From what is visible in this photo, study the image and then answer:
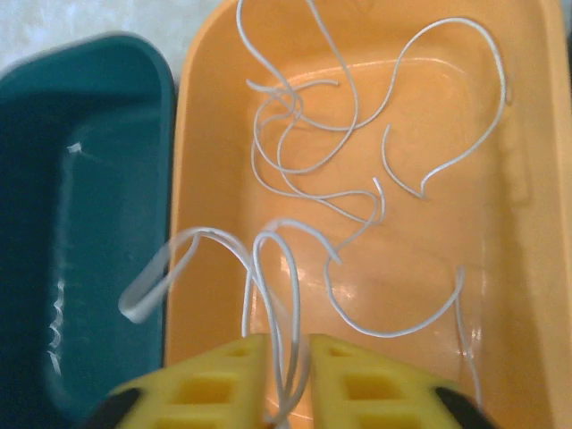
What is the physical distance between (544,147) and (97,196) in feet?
0.909

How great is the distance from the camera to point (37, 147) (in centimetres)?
26.0

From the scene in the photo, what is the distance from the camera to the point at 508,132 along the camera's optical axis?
0.161 meters

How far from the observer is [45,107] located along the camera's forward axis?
247mm

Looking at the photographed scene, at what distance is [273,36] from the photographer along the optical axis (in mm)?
195

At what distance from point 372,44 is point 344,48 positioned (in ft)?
0.052

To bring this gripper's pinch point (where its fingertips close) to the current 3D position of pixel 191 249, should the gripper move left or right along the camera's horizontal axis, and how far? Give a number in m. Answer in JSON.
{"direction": "left", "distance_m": 0.047}

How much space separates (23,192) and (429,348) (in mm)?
288

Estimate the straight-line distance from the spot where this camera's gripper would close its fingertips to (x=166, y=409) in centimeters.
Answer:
4.1

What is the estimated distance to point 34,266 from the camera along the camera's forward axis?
0.256 m

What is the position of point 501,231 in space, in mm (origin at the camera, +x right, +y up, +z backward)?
(104, -6, -169)

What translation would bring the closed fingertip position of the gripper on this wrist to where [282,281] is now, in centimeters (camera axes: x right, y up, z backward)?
(-0.3, -0.3, -11.7)

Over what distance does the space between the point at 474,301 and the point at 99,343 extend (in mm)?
243

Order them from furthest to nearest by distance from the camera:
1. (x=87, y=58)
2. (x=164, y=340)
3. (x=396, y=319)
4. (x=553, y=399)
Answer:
(x=87, y=58), (x=396, y=319), (x=164, y=340), (x=553, y=399)

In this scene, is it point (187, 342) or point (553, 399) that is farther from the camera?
point (187, 342)

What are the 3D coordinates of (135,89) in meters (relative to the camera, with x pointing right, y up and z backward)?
(-0.102, 0.087, -0.236)

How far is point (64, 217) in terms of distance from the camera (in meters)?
0.273

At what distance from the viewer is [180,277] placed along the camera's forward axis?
0.167 m

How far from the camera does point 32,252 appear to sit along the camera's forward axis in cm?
25.6

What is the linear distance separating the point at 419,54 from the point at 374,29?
30 mm

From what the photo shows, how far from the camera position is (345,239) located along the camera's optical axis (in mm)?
202

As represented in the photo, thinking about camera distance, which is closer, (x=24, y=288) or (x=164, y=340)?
(x=164, y=340)

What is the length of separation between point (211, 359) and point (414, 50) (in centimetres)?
19.6

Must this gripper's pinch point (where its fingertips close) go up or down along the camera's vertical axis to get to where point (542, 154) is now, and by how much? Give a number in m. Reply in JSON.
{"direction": "up", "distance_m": 0.060}

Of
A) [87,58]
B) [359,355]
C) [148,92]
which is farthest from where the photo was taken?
[148,92]

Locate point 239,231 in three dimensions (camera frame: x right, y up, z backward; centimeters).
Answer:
(-2.8, -0.8, -21.6)

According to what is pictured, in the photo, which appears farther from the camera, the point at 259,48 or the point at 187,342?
the point at 259,48
